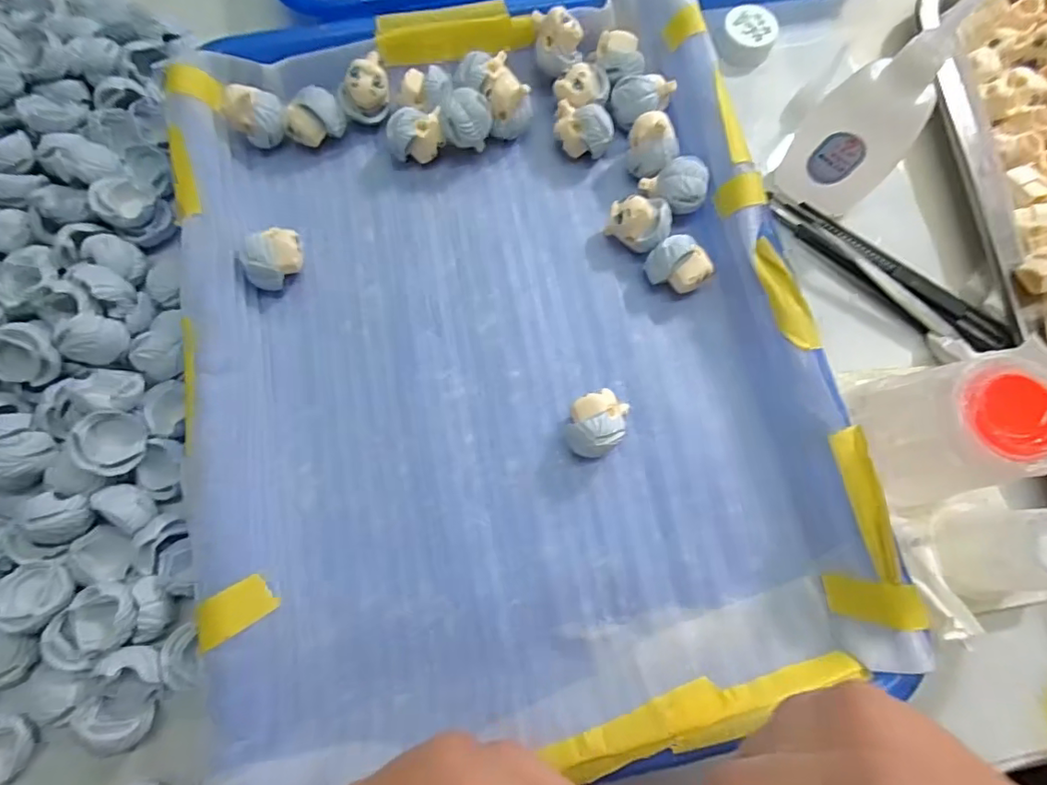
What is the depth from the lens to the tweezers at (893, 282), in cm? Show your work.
Edge pixels: (770, 196), (1017, 345)
True size parallel to the image plane: about 13.8 cm
Size in the image = sqrt((1017 - 770)^2 + (345 - 196)^2) = 288 px
Focal length: about 530 px
Distance = focal length * true size / size in the image = 530 * 13.8 / 288 = 25.4 cm
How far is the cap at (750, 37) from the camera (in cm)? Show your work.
Edge pixels: (750, 4), (750, 70)
True size parallel to the image plane: about 3.6 cm
Size in the image = 70 - 4 = 66 px
Distance = focal length * true size / size in the image = 530 * 3.6 / 66 = 28.9 cm
